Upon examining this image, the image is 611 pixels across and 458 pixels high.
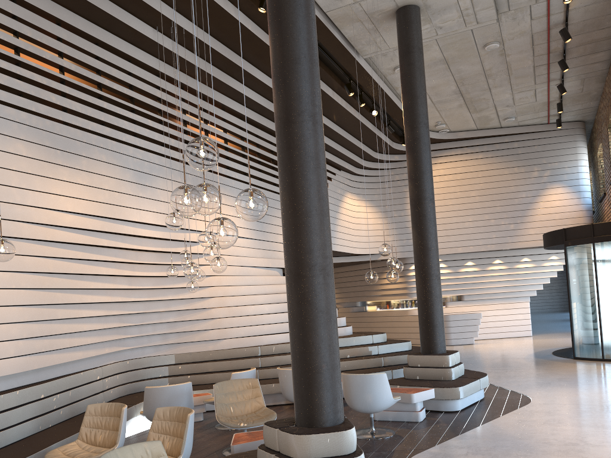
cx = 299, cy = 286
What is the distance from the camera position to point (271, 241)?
10.8 meters

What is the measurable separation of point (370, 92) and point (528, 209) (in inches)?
261

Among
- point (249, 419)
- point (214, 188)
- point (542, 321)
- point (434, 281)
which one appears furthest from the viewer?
point (542, 321)

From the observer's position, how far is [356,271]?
17996mm

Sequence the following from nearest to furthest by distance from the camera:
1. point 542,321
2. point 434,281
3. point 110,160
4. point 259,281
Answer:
point 110,160
point 434,281
point 259,281
point 542,321

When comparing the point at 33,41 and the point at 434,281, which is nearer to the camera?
the point at 33,41

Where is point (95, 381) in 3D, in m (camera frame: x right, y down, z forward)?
(-2.81, 1.32, 7.25)

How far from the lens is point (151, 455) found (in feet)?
11.7

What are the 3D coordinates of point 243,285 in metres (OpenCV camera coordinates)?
(-0.99, 0.00, 9.40)

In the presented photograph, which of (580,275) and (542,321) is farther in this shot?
(542,321)

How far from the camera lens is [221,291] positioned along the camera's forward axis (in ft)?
29.4

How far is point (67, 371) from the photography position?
22.0 ft

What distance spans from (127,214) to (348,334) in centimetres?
482

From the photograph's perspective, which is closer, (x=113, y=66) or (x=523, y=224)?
(x=113, y=66)

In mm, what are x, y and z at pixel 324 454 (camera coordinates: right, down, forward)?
(174, 1180, 3676)

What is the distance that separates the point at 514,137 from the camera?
1503 centimetres

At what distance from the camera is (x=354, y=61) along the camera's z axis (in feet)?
31.6

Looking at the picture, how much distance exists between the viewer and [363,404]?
6034 mm

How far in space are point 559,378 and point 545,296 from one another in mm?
23330

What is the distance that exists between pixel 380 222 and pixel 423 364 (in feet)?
28.6

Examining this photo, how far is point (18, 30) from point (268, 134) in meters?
5.75

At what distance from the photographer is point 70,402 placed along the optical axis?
6.54 m

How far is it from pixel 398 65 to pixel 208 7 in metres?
4.51
